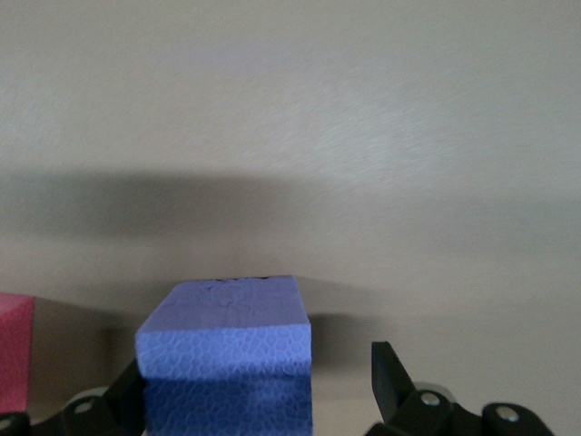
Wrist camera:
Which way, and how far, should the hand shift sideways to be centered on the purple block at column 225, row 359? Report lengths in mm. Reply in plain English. From here, 12 millimeters to the left.
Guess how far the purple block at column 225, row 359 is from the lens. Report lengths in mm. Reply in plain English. Its depth is about 117 millimeters.
